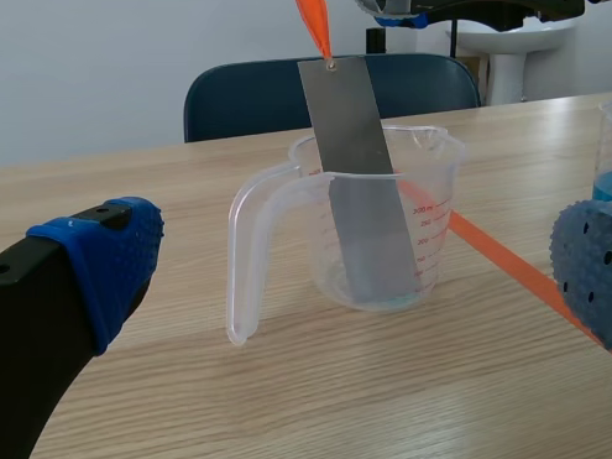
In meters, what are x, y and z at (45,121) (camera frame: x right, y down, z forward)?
(-0.679, -0.280, 1.263)

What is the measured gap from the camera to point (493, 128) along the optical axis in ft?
1.99

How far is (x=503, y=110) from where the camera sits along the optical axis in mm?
685

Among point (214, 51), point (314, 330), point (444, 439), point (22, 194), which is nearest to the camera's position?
point (444, 439)

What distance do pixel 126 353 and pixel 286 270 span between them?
0.11 metres

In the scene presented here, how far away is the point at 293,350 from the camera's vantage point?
24.6cm

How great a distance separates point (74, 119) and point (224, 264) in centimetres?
116.0

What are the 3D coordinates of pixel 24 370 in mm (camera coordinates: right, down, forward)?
(-45, 22, 77)

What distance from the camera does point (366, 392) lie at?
21.8 centimetres

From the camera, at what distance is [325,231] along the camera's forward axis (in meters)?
0.25

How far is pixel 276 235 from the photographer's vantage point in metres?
0.36

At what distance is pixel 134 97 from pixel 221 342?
125.0cm

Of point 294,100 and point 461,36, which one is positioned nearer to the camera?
point 294,100

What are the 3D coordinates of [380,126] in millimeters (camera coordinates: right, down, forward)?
(45, -63, 297)

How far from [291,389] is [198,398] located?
0.04m

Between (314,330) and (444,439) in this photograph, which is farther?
(314,330)

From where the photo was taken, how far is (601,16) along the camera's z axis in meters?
2.15

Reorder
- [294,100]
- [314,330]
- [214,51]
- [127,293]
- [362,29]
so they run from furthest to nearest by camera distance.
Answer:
1. [362,29]
2. [214,51]
3. [294,100]
4. [314,330]
5. [127,293]

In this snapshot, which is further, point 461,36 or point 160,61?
point 461,36

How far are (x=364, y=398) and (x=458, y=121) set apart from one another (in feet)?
1.67

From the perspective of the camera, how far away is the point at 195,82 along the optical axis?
26.95 inches

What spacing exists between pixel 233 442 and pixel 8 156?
1324 mm

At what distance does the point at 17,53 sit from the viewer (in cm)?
118.1
